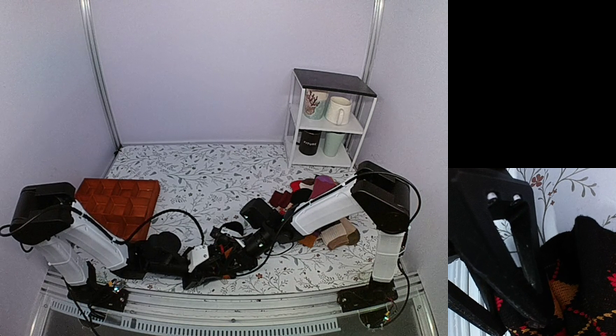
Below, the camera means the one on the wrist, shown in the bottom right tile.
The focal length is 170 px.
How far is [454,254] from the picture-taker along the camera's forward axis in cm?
11.0

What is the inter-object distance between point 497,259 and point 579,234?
4.8 cm

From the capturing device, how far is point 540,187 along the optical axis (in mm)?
150

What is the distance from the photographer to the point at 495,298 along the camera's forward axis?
10.8 centimetres

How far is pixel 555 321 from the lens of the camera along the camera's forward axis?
8.7 centimetres

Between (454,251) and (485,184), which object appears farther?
(454,251)

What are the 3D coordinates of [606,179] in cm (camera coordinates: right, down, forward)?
(5.4, -5.3, 11.0)

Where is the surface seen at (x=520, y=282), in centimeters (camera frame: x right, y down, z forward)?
(-0.5, 1.2, 7.0)

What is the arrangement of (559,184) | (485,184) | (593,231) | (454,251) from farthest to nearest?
(559,184) > (454,251) > (593,231) > (485,184)

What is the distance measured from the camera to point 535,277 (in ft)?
0.297

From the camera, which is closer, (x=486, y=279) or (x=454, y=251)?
(x=486, y=279)

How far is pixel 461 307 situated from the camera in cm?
9.0

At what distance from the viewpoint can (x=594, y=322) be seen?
2.82 inches

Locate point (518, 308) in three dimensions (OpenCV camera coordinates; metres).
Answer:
(-0.006, 0.025, 0.074)

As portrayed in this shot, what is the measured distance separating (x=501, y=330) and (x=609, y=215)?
0.102 metres

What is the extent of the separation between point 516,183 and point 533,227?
0.027m

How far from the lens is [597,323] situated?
70mm

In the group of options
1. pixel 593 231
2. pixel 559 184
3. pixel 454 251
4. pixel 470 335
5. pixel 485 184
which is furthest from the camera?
pixel 470 335

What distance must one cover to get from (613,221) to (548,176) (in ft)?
0.256

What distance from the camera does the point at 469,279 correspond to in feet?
0.618

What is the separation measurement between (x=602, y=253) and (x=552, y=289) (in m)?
0.036

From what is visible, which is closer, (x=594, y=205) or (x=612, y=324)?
(x=612, y=324)
